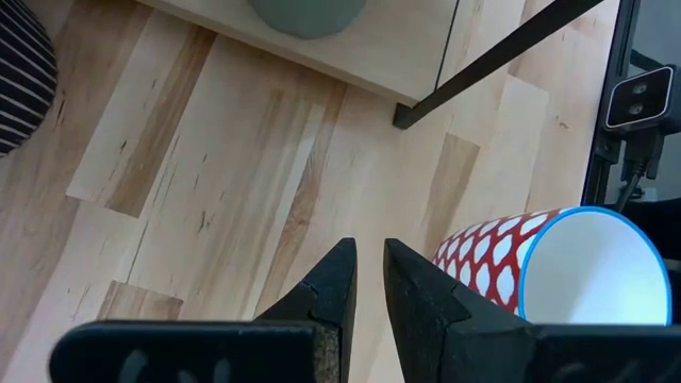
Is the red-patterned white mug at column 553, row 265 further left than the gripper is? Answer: No
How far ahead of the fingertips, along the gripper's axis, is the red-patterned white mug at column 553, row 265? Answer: Roughly 3.3 inches.
